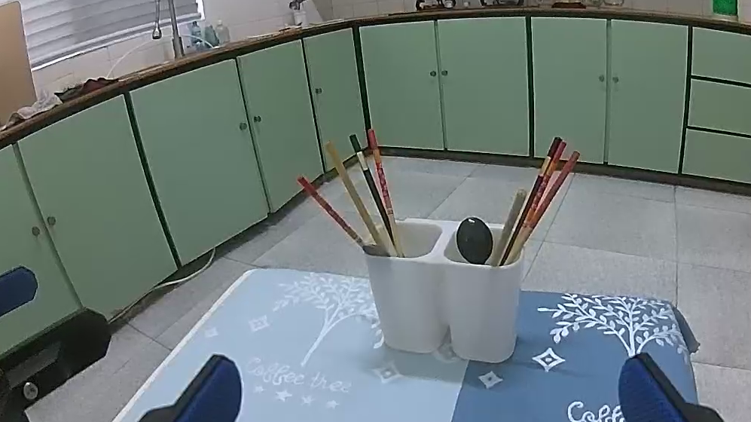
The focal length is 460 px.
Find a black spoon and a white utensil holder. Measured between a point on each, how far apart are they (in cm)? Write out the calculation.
Black spoon: at (473, 237), depth ≈ 45.4 cm
White utensil holder: at (427, 292), depth ≈ 43.8 cm
Offset in the image plane ≈ 6.8 cm
Depth offset = 45.4 - 43.8 = 1.6 cm
Distance = √(offset in the image plane² + depth offset²) = √(6.8² + 1.6²) = 7.0 cm
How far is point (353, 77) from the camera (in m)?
2.386
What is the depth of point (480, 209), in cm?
192.0
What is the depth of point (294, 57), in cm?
192.8
